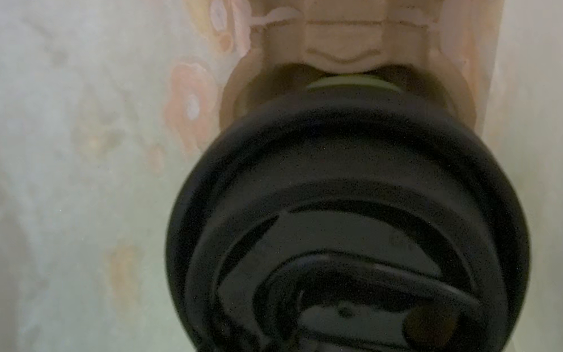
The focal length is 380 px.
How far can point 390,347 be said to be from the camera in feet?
0.281

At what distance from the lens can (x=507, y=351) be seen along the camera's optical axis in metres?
0.213

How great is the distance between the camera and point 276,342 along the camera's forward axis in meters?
0.090

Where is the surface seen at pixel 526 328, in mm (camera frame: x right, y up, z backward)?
(135, -78, -201)

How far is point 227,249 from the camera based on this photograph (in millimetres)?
79

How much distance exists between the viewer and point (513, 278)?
0.085 m

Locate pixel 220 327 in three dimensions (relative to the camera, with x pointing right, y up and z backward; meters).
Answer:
(-0.012, -0.029, -0.089)

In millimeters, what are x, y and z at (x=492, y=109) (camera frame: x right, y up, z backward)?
(99, 29, -162)

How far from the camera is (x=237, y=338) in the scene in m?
0.090

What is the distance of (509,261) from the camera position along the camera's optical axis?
3.30 inches

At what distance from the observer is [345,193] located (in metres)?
0.070

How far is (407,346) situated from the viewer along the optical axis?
0.087 meters
